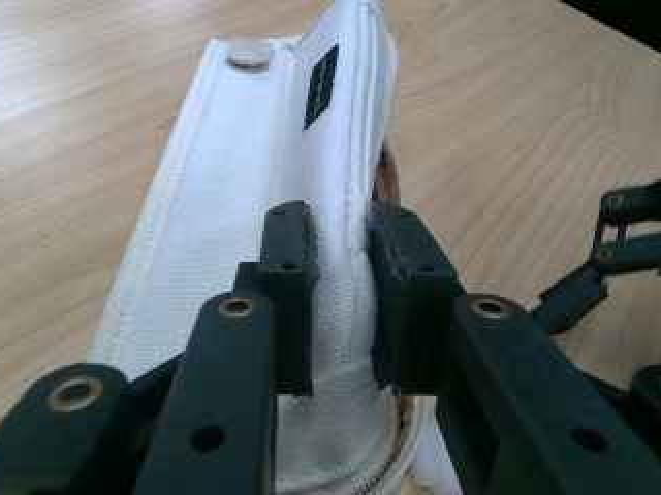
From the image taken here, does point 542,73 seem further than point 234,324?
Yes

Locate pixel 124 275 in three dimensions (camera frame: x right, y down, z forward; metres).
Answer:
(-0.081, 0.011, 0.173)

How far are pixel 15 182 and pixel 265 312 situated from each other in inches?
7.12

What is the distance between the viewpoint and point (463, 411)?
3.00 inches

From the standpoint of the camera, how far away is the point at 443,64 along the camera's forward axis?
35.6 centimetres

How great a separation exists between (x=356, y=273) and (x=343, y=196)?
2.7 centimetres

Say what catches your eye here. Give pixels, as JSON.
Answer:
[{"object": "white pencil case", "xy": [286, 176]}]

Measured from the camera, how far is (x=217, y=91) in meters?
0.243

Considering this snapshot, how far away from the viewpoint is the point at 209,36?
300 mm

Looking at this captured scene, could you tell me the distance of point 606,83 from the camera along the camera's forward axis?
406 mm

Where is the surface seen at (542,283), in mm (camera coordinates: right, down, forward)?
(110, 19, 238)

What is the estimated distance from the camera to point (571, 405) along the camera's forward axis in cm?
5.6

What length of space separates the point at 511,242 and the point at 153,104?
0.213 m

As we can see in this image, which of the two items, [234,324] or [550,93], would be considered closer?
[234,324]

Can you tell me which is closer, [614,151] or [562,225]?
[562,225]

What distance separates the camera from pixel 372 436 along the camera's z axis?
0.116m

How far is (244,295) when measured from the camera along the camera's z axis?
0.079 metres
